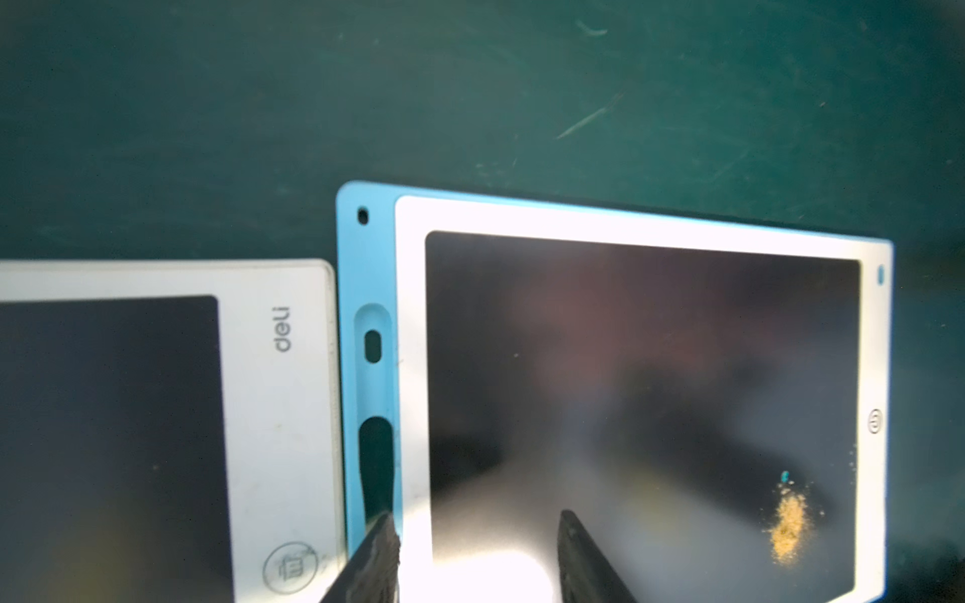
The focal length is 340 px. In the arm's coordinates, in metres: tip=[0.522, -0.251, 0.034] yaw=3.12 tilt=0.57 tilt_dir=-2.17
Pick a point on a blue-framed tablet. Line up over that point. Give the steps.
Blue-framed tablet: pixel (635, 369)
Going straight down, the gripper lands at: (462, 487)
Error right in the picture ~ 0.069 m
Error up in the picture ~ 0.032 m
Picture right, in the arm's axes = (cos(yaw), sin(yaw)) = (cos(3.12), sin(3.12)) = (-1.000, 0.022)
Picture up, in the arm's axes = (-sin(yaw), cos(yaw)) = (-0.022, -1.000)
Move = error right * picture right + error up * picture up = 0.069 * (-1.000, 0.022) + 0.032 * (-0.022, -1.000) = (-0.070, -0.030) m
Goal = tip + move = (0.522, -0.251) + (-0.070, -0.030) = (0.452, -0.281) m
Length of the move = sqrt((-0.070)**2 + (-0.030)**2) = 0.076 m
Lined up before moving (within 0.02 m)? 0.076 >= 0.02, so no
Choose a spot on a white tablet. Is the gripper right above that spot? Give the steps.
White tablet: pixel (172, 434)
Going straight down, the gripper lands at: (462, 487)
Error right in the picture ~ -0.077 m
Error up in the picture ~ 0.023 m
Picture right, in the arm's axes = (cos(yaw), sin(yaw)) = (cos(3.12), sin(3.12)) = (-1.000, 0.022)
Picture up, in the arm's axes = (-sin(yaw), cos(yaw)) = (-0.022, -1.000)
Move = error right * picture right + error up * picture up = -0.077 * (-1.000, 0.022) + 0.023 * (-0.022, -1.000) = (0.076, -0.025) m
Goal = tip + move = (0.522, -0.251) + (0.076, -0.025) = (0.598, -0.276) m
Length of the move = sqrt(0.076**2 + (-0.025)**2) = 0.080 m
Lined up (within 0.02 m)? 0.080 >= 0.02, so no
